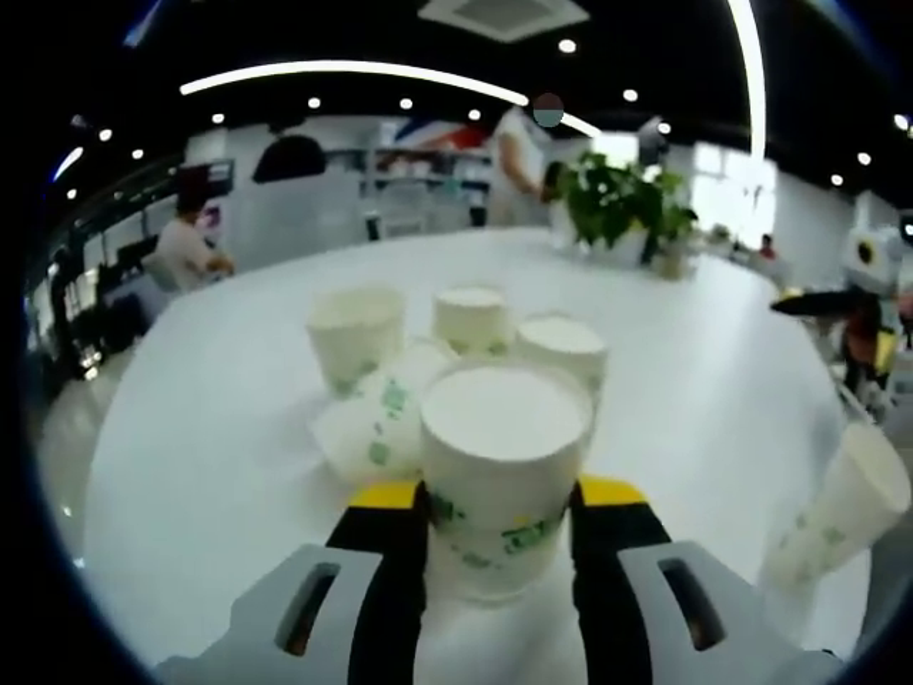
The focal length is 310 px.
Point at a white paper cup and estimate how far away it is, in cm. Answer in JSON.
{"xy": [552, 338], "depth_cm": 15.3}
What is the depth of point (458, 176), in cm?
468.6
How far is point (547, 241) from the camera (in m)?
0.985
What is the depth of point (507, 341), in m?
0.210
